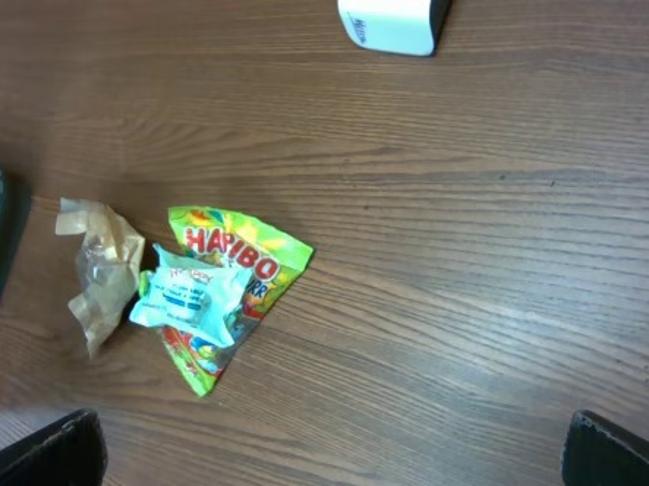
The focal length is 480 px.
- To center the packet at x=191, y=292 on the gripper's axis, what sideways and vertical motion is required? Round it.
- Left: 12 centimeters, down: 12 centimeters
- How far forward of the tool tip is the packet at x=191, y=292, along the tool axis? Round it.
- Around 29 centimeters
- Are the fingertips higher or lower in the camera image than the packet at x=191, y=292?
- Lower
